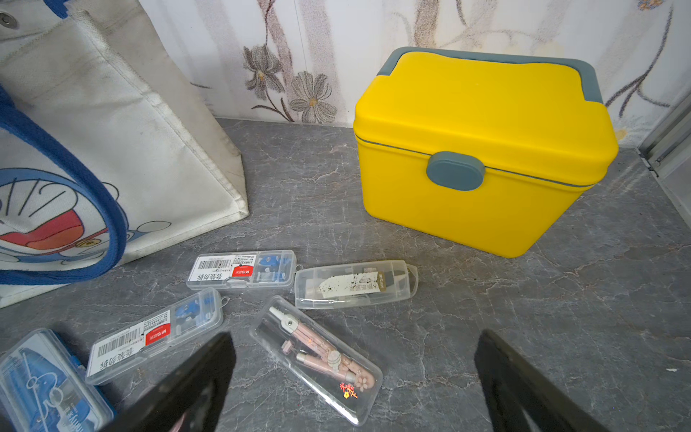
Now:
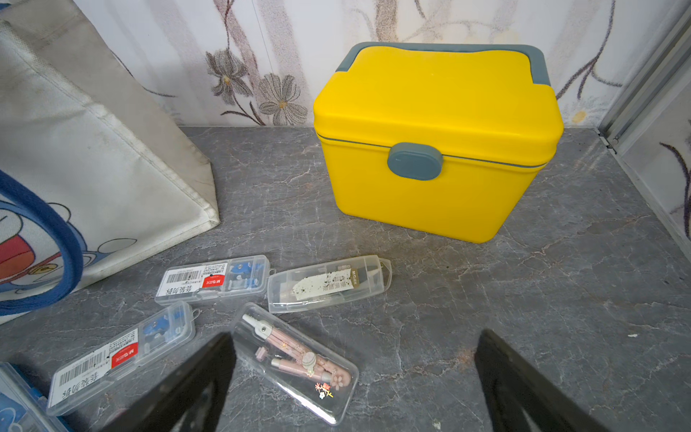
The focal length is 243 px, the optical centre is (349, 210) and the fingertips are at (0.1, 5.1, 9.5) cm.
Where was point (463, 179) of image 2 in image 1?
[504, 192]
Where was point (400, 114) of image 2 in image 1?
[444, 122]
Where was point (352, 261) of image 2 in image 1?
[378, 265]
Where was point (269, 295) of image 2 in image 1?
[295, 290]
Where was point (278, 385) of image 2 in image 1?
[302, 380]
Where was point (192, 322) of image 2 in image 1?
[220, 309]
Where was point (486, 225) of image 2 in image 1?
[520, 240]
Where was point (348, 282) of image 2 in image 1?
[374, 285]
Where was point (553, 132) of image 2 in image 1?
[606, 152]
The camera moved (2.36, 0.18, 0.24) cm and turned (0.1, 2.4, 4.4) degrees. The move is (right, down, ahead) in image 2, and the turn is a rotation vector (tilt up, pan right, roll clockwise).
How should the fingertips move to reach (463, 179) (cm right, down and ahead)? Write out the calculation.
Match in image 1: (504, 192)
Lens distortion: small
Without the rotation = (504, 192) rotated by (-0.1, -2.4, -4.4) degrees = (488, 182)
Shift in x = 488 − 463 = 25 px
Pixels from centre = 488 − 349 = 139 px
Depth = (focal length × move right − pixels from centre × move ahead) ÷ shift = (243 × 2.36 − 139 × 0.24) ÷ 25 = (573.48 − 33.36) ÷ 25 = 540.12 ÷ 25 = 21.6 cm
Right of the camera ≈ 10.0 cm
Down from the camera ≈ -2.6 cm
From the fingertips = (right, down, depth) − fingertips = (10.0, -2.6, 21.6) − (0.1, 5.1, 9.5) = (9.9, -7.7, 12.1) cm
Between the fingers? no
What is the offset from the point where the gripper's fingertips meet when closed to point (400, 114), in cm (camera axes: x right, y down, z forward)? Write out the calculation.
Match in image 1: (444, 122)
Lens distortion: small
Without the rotation = (444, 122) rotated by (-0.1, -2.4, -4.4) degrees = (426, 117)
Shift in x = 426 − 400 = 26 px
Pixels from centre = 426 − 349 = 77 px
Depth = (focal length × move right − pixels from centre × move ahead) ÷ shift = (243 × 2.36 − 77 × 0.24) ÷ 26 = (573.48 − 18.48) ÷ 26 = 555 ÷ 26 = 21.3 cm
Right of the camera ≈ 4.4 cm
Down from the camera ≈ -7.8 cm
From the fingertips = (right, down, depth) − fingertips = (4.4, -7.8, 21.3) − (0.1, 5.1, 9.5) = (4.3, -12.9, 11.8) cm
Between the fingers? no
